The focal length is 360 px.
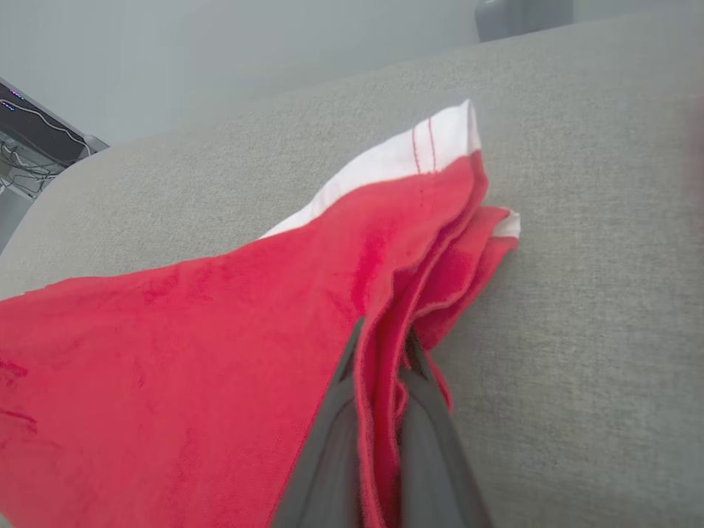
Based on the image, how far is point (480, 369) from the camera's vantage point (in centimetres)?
12.8

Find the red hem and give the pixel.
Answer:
(378, 411)

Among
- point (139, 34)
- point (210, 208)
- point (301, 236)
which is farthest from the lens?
point (139, 34)

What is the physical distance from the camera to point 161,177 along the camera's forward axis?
337mm

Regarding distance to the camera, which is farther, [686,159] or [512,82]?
[512,82]

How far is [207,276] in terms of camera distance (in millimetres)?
208

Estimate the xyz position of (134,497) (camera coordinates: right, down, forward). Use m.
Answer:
(-0.101, 0.108, 0.163)

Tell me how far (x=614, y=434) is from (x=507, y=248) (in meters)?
0.073

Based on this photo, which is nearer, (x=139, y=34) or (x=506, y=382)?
(x=506, y=382)

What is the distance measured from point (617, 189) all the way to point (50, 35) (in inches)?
35.70

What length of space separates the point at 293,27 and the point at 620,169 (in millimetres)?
546

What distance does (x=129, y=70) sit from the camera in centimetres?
70.1

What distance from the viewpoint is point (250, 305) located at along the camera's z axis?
0.188 metres

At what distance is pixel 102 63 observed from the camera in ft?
2.293

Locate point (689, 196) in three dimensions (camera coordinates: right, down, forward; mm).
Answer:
(120, -25, 120)

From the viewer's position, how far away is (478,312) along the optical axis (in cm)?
13.9

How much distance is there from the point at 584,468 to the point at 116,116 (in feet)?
3.161

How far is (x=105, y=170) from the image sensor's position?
41.4cm
